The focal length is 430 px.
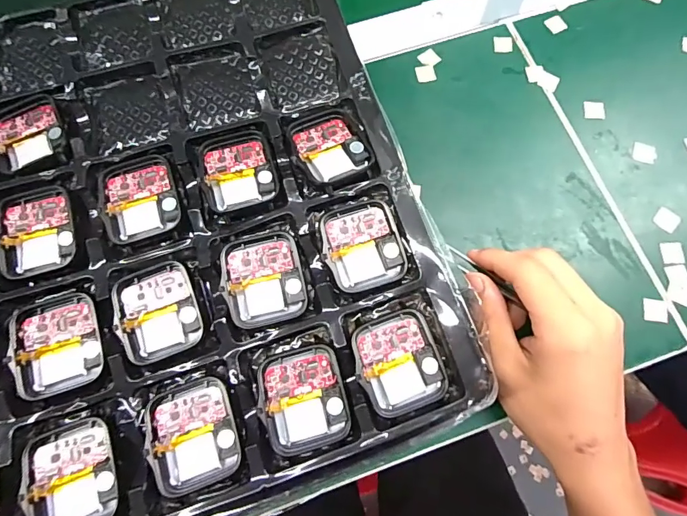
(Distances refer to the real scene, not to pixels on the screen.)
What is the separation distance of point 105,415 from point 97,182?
0.11 m

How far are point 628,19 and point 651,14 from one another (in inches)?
0.91

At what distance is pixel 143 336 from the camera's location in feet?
0.68

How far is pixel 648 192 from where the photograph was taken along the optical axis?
32.3 cm

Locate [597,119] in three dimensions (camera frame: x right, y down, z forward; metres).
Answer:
(0.213, -0.117, 0.340)

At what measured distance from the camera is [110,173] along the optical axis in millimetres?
220

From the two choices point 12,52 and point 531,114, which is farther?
point 531,114

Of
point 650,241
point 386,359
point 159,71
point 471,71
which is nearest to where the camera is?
point 386,359

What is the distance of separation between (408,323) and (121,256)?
14.5cm

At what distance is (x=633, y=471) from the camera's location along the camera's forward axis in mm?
258

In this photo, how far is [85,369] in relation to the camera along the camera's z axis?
205 mm

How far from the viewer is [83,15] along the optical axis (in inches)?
10.15

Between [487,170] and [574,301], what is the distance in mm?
134

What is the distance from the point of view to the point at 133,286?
20.7 centimetres

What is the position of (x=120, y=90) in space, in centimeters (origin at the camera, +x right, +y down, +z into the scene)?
(-12.8, -9.7, 24.2)

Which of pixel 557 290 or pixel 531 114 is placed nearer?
pixel 557 290

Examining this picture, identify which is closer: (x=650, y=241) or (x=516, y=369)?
(x=516, y=369)

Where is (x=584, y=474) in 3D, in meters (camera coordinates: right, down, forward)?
(0.140, 0.124, 0.253)

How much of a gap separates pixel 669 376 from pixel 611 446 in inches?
10.36

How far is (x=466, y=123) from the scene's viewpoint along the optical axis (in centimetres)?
34.3

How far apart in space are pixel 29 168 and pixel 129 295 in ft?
0.29

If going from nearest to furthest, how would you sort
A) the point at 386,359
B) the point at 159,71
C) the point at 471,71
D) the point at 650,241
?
the point at 386,359
the point at 159,71
the point at 650,241
the point at 471,71

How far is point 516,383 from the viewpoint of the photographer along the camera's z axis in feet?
0.82
